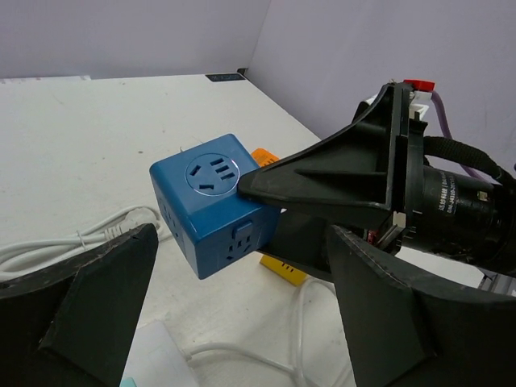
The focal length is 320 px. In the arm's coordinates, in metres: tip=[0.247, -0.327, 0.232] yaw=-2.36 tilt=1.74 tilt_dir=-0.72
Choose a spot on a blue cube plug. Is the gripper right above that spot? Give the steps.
Blue cube plug: pixel (218, 226)
Where the gripper would land: (173, 376)
Error right in the picture ≈ -0.009 m (as if seen from straight overhead; perspective puts the point's pixel right of the landing spot)
Error up in the picture ≈ 0.014 m
Picture right, in the arm's axes = (cos(yaw), sin(yaw)) = (cos(-2.36), sin(-2.36)) = (-0.710, -0.704)
Picture up, in the arm's axes = (-sin(yaw), cos(yaw)) = (0.704, -0.710)
Move = error right × picture right + error up × picture up = -0.009 × (-0.710, -0.704) + 0.014 × (0.704, -0.710) = (0.016, -0.004) m
Goal = tip + move = (0.247, -0.327) + (0.016, -0.004) = (0.263, -0.331) m
Length of the move = √(0.016² + (-0.004)²) = 0.016 m
Lined up (within 0.02 m)? 0.016 < 0.02, so yes
